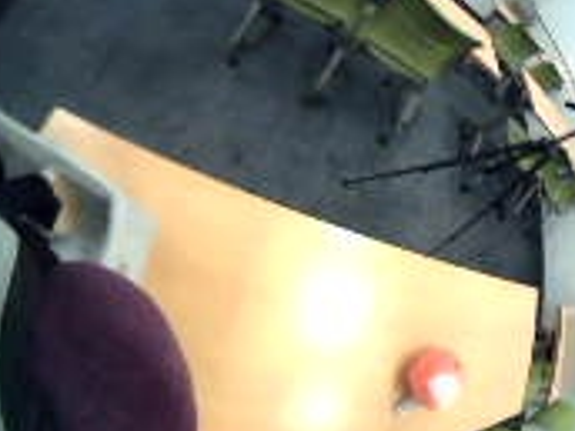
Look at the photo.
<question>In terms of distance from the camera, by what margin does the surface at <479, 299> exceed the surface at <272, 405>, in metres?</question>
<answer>0.102</answer>
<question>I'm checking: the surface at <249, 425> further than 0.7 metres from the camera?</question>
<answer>No</answer>
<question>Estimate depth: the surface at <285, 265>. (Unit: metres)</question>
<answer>0.418</answer>
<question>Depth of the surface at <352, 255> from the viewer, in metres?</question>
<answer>0.440</answer>
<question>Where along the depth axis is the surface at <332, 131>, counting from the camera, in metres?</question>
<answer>1.410</answer>
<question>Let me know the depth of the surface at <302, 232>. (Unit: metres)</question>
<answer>0.433</answer>
